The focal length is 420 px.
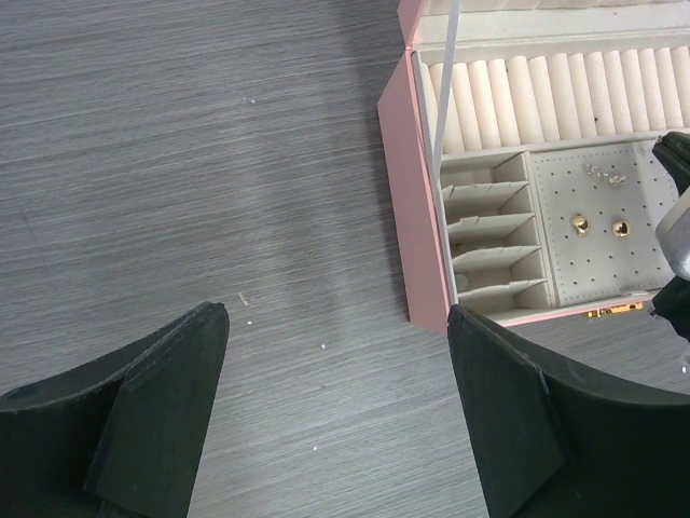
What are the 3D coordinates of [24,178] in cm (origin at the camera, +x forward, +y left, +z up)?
(28.4, 21.8, 5.6)

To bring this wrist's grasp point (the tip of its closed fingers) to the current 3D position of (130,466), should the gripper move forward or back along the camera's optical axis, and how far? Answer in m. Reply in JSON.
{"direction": "back", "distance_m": 0.068}

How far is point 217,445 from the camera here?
0.294m

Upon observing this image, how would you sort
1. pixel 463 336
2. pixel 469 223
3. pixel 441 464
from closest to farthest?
pixel 463 336 → pixel 469 223 → pixel 441 464

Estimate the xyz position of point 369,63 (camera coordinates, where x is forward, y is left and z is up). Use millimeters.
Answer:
(326, -18, 153)

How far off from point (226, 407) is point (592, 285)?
25.3 centimetres

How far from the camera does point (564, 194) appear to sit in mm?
260

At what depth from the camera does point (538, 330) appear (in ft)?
1.098

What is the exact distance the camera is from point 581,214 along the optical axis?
261 mm

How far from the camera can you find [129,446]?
0.266 ft

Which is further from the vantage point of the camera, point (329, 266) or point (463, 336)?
point (329, 266)

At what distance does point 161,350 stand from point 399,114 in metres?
0.226

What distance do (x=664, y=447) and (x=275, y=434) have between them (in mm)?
282

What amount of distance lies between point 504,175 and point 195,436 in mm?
242

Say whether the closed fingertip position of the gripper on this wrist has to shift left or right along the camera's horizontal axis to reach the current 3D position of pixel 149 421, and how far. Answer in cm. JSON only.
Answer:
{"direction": "left", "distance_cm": 3.8}

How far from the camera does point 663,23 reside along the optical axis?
0.273m

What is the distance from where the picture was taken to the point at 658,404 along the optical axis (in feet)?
0.188

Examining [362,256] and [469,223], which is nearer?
[469,223]

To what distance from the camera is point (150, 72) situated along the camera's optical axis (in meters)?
0.300

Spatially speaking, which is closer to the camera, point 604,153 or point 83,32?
point 604,153

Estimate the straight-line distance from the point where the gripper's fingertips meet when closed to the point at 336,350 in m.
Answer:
0.167

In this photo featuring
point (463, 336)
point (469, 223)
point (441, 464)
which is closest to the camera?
point (463, 336)

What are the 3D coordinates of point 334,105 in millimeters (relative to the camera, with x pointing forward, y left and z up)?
(320, 9, 118)

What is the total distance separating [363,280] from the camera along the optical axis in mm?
316

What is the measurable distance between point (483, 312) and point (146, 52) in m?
0.299

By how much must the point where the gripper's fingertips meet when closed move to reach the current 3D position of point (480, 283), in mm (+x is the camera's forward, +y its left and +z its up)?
(132, -93, 4)

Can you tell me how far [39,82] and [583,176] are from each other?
369 mm
